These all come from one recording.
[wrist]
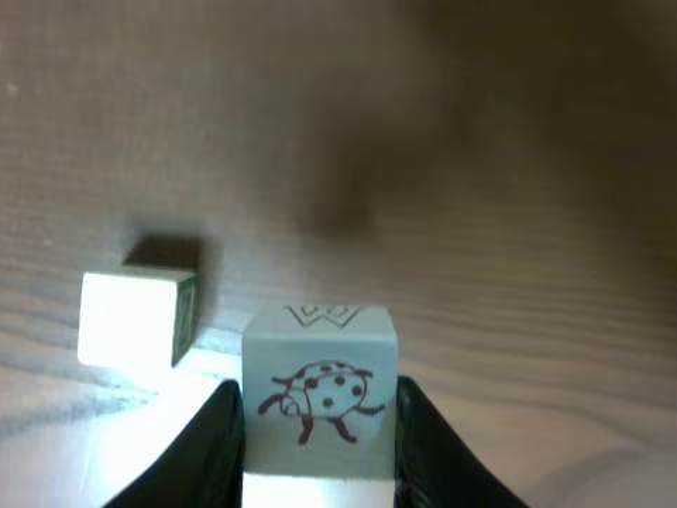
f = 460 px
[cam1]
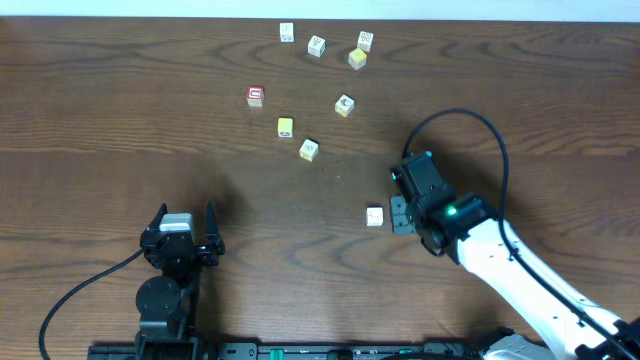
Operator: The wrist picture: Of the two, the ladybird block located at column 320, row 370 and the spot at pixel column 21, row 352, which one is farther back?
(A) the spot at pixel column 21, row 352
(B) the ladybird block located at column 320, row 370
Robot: (A)
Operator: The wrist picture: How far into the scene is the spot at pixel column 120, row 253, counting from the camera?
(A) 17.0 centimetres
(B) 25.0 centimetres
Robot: (A)
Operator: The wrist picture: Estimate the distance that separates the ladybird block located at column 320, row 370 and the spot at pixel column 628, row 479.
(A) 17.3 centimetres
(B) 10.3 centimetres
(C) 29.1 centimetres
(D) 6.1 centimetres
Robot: (A)
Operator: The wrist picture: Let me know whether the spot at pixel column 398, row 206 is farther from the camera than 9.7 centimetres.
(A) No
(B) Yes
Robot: (B)
